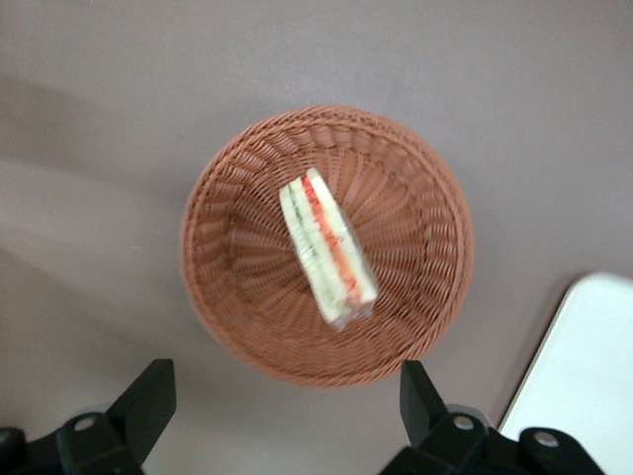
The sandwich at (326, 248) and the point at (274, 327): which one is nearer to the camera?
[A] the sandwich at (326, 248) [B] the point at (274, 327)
A
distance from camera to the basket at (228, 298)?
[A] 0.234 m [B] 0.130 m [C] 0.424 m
C
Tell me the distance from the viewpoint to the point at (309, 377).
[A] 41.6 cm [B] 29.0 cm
A
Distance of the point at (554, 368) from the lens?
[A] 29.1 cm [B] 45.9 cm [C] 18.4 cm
B
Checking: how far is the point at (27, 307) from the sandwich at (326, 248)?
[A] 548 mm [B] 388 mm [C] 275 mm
B
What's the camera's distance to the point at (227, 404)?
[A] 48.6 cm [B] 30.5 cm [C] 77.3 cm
A
